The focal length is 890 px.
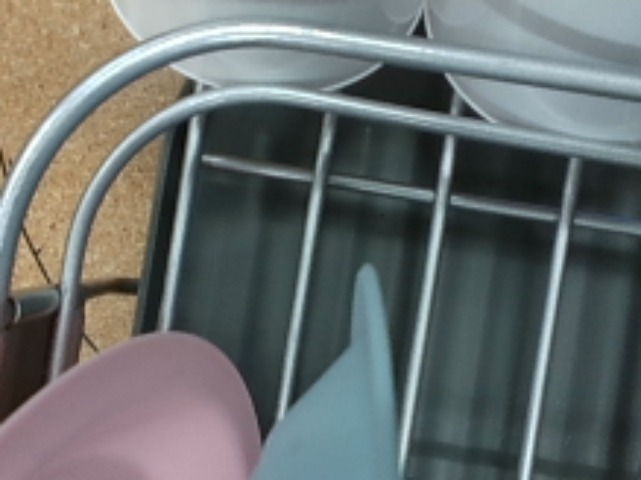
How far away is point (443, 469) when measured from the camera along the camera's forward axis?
0.787ft

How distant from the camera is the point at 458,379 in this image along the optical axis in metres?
0.241

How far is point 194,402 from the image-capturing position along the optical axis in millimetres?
175

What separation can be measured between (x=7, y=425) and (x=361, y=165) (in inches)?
5.67

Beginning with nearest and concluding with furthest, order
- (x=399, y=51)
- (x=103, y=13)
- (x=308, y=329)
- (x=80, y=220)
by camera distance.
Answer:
(x=399, y=51) < (x=80, y=220) < (x=308, y=329) < (x=103, y=13)

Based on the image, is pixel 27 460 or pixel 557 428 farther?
pixel 557 428

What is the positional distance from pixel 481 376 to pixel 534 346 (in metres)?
0.016

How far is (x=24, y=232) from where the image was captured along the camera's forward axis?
304 mm

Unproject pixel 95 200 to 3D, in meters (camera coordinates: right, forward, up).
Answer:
(-0.045, 0.181, 0.008)

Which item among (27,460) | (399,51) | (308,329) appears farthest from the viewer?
(308,329)

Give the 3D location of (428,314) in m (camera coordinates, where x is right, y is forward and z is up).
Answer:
(0.026, 0.216, -0.018)

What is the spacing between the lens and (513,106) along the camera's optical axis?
187 millimetres

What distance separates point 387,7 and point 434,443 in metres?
0.119

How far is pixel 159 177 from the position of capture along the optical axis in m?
0.235

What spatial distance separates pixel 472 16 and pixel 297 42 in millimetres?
46

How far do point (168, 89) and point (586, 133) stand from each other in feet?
0.519

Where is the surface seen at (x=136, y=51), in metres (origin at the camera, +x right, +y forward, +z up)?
(-0.030, 0.148, 0.031)

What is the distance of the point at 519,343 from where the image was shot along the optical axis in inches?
9.51

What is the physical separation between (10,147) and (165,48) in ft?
0.576

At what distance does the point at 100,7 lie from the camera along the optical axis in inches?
12.03

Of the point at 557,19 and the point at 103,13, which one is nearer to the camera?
the point at 557,19

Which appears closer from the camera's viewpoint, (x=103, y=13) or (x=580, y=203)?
(x=580, y=203)

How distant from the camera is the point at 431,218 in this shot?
218 mm
